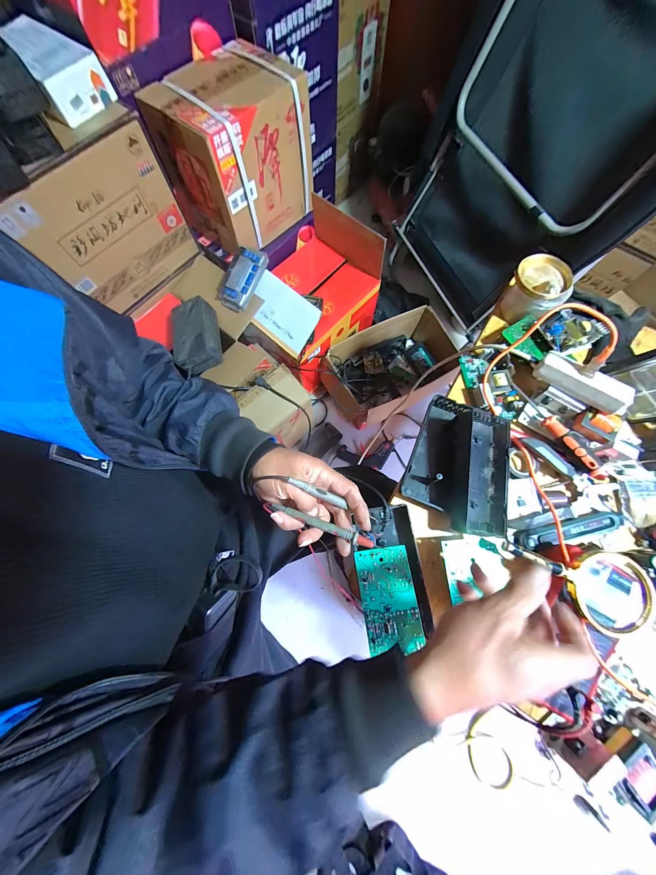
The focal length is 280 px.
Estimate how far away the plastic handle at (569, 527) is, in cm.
40.3
